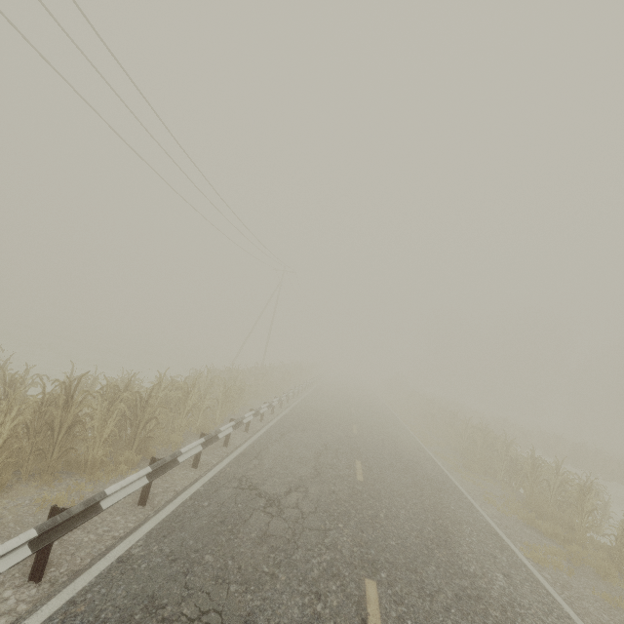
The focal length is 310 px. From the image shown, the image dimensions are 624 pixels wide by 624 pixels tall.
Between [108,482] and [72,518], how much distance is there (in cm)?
279

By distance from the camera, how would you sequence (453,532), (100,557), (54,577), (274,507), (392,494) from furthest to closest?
(392,494) → (453,532) → (274,507) → (100,557) → (54,577)

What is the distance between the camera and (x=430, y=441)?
59.0 feet

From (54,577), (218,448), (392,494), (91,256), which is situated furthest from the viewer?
(91,256)

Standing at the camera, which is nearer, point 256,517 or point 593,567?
point 256,517

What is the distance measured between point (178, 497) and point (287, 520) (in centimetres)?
216

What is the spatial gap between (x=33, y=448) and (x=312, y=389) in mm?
23708

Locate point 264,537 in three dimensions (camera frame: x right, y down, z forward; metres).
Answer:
(-0.81, 3.86, 5.34)

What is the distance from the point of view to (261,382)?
19984 millimetres

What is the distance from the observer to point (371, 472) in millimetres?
9781

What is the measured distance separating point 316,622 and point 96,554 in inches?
126

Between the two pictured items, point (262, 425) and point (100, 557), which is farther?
point (262, 425)

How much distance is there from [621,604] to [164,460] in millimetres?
9475

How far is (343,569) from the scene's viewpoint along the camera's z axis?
495 centimetres

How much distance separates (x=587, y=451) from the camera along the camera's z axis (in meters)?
22.2

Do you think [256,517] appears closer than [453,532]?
Yes

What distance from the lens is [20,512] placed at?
16.3 ft

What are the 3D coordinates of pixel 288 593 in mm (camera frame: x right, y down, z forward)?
(-324, 3818, 4234)
